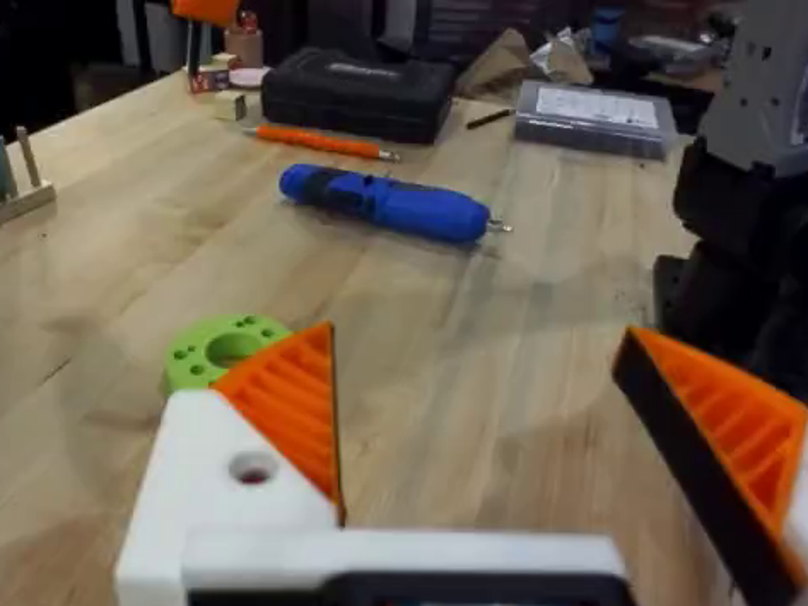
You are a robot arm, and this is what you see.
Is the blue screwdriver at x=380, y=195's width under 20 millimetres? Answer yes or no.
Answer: no
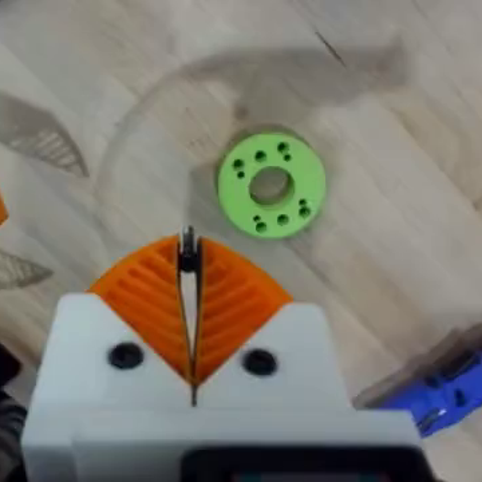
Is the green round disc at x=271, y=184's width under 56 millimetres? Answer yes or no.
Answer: no
